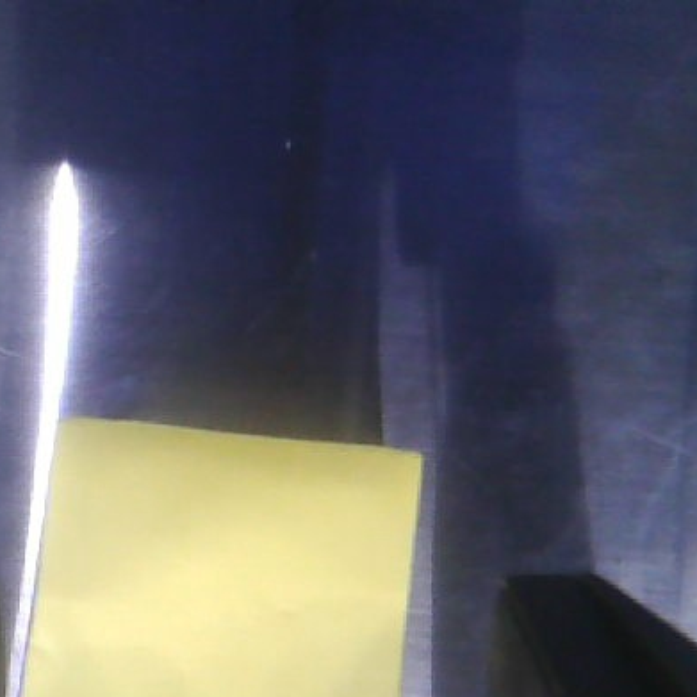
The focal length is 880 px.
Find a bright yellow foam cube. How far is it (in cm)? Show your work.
Location: (221, 624)
Endpoints: (34, 611), (403, 648)
Size in pixels = √((403 − 34)² + (648 − 611)²) = 371 px
True size ≈ 6.0 cm
Depth = focal length × true size / size in pixels = 880 × 6.0 / 371 = 14.2 cm
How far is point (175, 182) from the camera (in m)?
0.209
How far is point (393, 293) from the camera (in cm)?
20.5
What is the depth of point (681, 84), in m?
0.206
